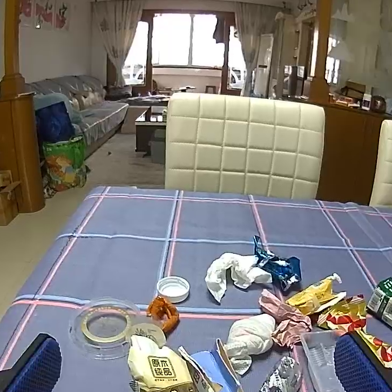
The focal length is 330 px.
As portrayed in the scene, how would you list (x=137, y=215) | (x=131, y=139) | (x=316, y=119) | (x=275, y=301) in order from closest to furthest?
(x=275, y=301) → (x=137, y=215) → (x=316, y=119) → (x=131, y=139)

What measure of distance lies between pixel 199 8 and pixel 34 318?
5980 millimetres

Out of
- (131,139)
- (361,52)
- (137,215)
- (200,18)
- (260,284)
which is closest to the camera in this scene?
(260,284)

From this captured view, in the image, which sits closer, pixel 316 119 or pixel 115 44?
pixel 316 119

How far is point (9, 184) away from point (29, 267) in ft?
2.537

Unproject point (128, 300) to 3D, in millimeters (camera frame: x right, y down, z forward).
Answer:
(-83, 124, 383)

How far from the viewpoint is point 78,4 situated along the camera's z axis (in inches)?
177.86

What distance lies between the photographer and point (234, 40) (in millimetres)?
5388

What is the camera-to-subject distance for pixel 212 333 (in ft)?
1.112

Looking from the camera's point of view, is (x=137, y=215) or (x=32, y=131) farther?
(x=32, y=131)

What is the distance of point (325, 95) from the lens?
1.978m

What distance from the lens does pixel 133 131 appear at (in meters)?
4.564

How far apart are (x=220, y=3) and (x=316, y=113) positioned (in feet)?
17.784

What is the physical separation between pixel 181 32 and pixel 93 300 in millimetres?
5776

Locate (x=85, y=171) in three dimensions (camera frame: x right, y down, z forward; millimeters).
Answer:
(-981, -243, 2858)

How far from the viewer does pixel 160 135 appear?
11.064 feet

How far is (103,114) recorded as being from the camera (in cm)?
406.0

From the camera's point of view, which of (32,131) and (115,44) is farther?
(115,44)

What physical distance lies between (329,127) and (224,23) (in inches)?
166.28

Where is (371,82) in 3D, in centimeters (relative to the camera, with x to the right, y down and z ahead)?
(137.7, -95.0, 229.4)

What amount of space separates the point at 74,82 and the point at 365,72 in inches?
157.62

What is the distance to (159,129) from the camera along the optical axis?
3.379m

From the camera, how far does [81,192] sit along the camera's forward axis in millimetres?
2633
